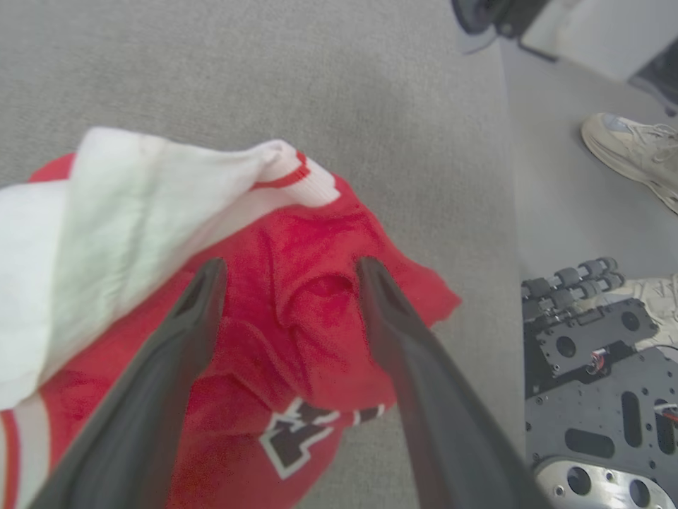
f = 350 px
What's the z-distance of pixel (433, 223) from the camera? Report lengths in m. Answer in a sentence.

Pixel (433, 223) sits 0.23 m from the camera.

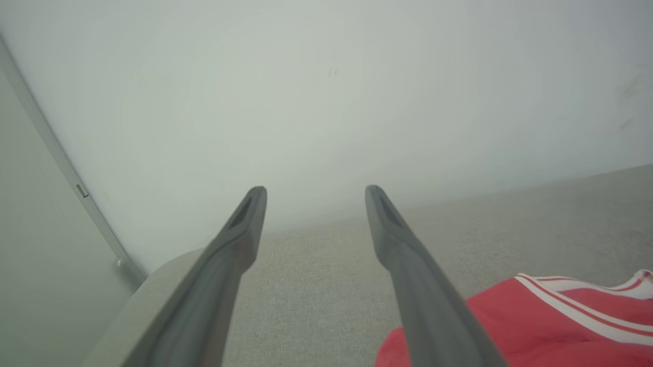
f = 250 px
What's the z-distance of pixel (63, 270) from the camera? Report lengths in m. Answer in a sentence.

Pixel (63, 270) sits 0.53 m from the camera.

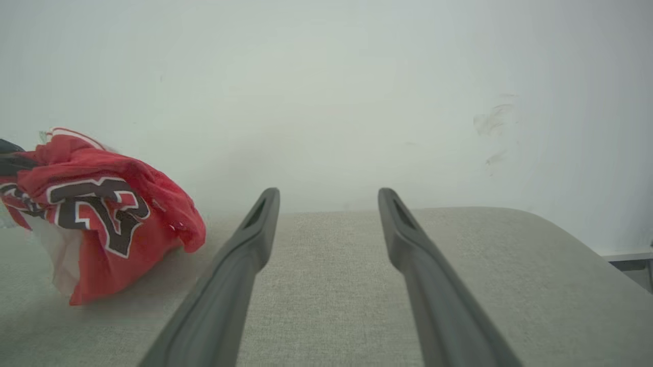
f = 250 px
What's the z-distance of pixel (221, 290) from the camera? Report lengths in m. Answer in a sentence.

Pixel (221, 290) sits 0.07 m from the camera.

